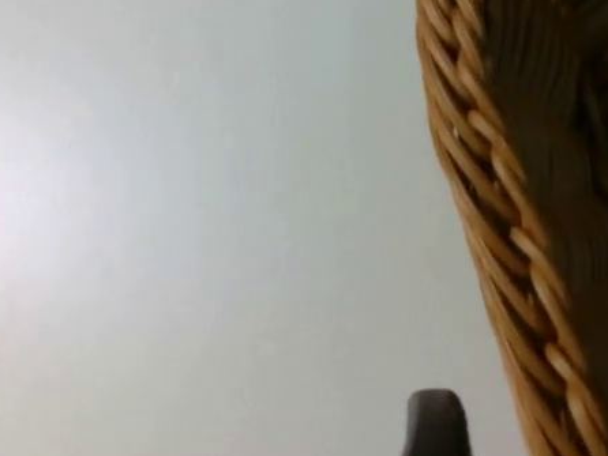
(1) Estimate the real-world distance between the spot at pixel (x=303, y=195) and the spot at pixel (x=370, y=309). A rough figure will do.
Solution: 4 cm
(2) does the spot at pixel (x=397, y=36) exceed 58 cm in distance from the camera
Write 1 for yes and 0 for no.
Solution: 0
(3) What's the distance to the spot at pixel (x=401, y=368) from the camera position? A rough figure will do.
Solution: 23 cm
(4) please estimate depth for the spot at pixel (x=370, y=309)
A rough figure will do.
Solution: 23 cm
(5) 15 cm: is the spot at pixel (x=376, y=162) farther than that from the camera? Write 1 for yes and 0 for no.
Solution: 1
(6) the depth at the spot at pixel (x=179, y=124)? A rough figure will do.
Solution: 25 cm
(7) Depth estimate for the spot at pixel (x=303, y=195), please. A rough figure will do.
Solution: 24 cm
